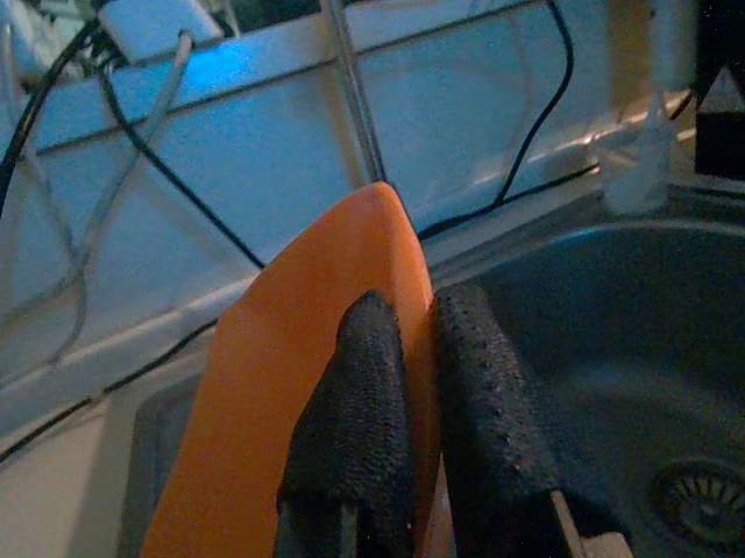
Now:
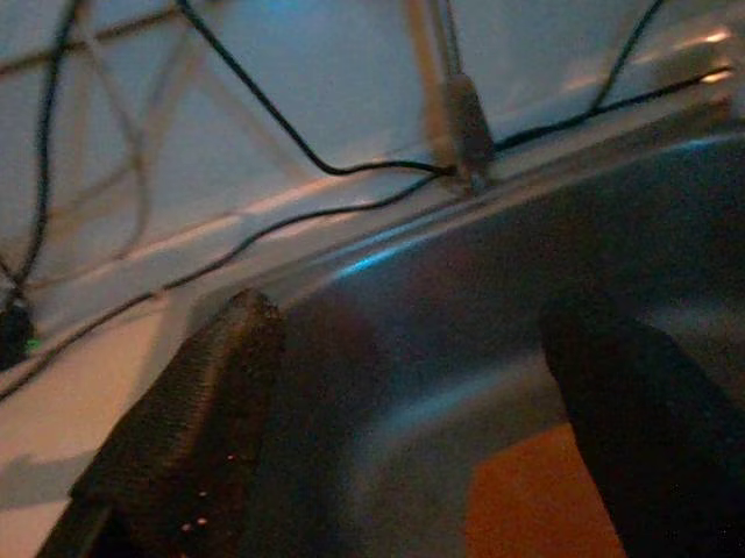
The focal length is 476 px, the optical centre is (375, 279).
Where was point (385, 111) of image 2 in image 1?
[318, 210]
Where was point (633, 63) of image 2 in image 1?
[528, 161]
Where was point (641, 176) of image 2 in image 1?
[543, 261]
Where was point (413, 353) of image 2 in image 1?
hidden
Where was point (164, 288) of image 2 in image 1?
[104, 391]
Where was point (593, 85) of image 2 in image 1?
[496, 180]
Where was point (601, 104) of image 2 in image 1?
[506, 195]
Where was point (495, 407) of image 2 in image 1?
hidden
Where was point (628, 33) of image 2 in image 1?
[520, 137]
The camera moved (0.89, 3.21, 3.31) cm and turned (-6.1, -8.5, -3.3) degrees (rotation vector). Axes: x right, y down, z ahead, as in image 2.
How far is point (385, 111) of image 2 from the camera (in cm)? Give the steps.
Match in image 1: (318, 210)
Lens distortion: small
With the camera's turn undone = (318, 210) rotated by (6.1, 8.5, 3.3) degrees = (394, 157)
Parallax in y = 157 - 111 = 46 px
Pixels from centre = 157 - 279 = -122 px
Depth = (focal length · move down - pixels from centre · move ahead) / parallax = (476 · 3.21 - (-122) · 3.31) / 46 = (1527.96 - (-403.82)) / 46 = 1931.78 / 46 = 42.0 cm
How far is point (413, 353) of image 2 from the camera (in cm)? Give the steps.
Match in image 1: hidden, so can't triangulate
Estimated depth ≈ 40.9 cm
